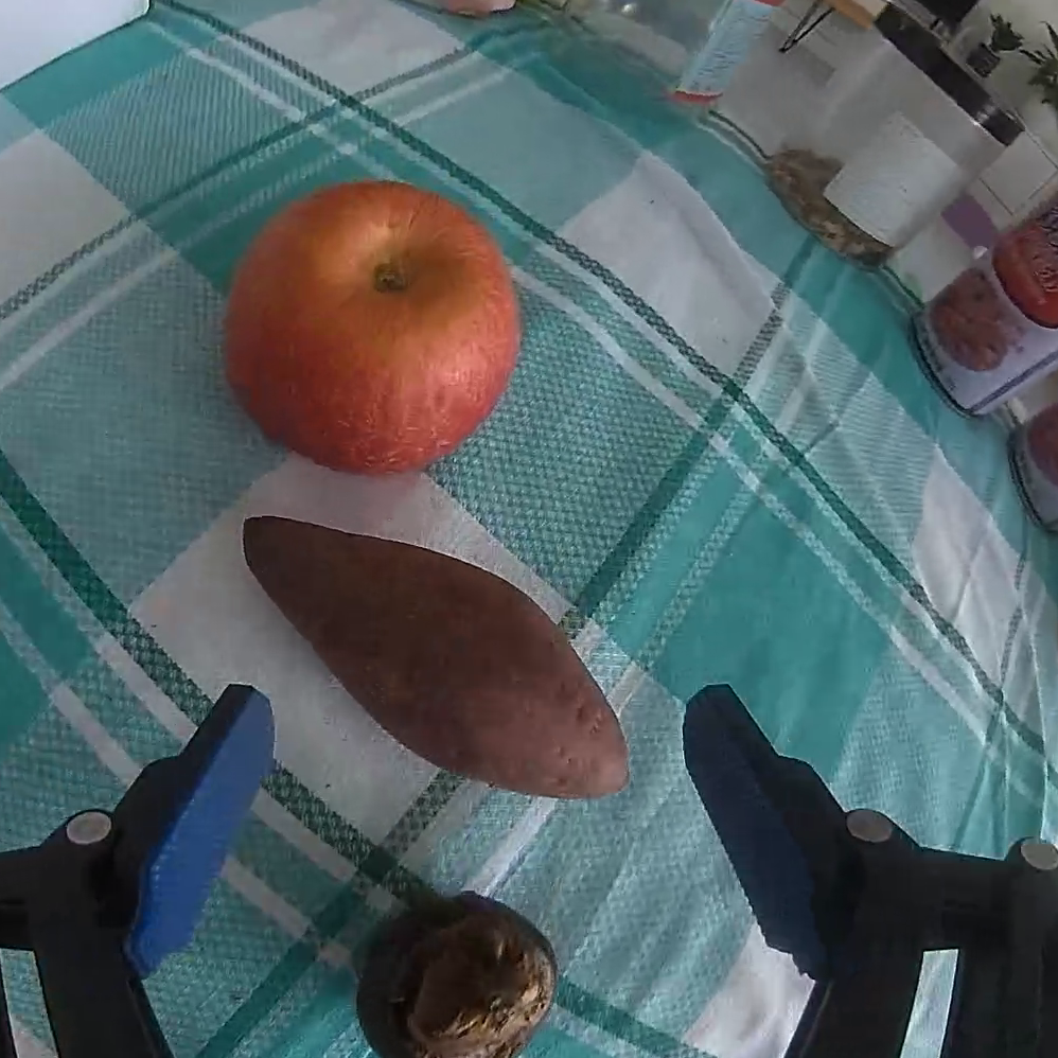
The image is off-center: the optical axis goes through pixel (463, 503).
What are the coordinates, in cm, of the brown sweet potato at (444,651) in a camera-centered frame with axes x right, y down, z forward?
(-0.6, 2.3, 11.6)

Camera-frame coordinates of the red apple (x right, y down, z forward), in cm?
(-1.9, -4.0, 11.7)

